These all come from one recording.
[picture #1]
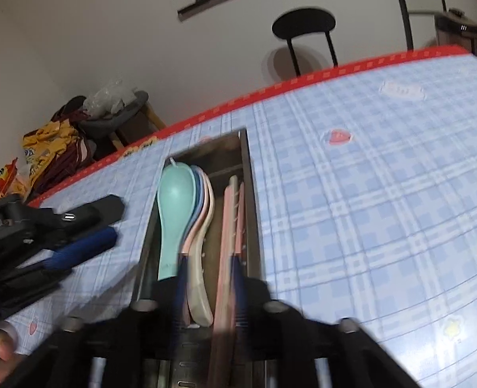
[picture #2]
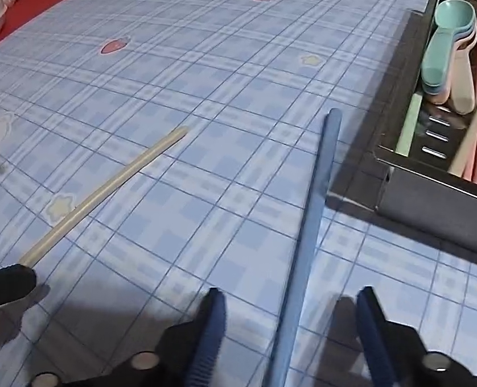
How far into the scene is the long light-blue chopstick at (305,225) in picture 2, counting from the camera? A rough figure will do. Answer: 150mm
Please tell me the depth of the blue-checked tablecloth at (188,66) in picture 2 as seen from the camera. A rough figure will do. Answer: 244mm
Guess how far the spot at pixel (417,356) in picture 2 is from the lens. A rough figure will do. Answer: 72mm
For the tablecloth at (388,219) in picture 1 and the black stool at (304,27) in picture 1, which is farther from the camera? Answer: The black stool
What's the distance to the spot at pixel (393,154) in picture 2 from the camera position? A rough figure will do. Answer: 120mm
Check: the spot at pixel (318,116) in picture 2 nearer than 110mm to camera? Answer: No
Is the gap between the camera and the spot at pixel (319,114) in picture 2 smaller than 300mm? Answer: Yes
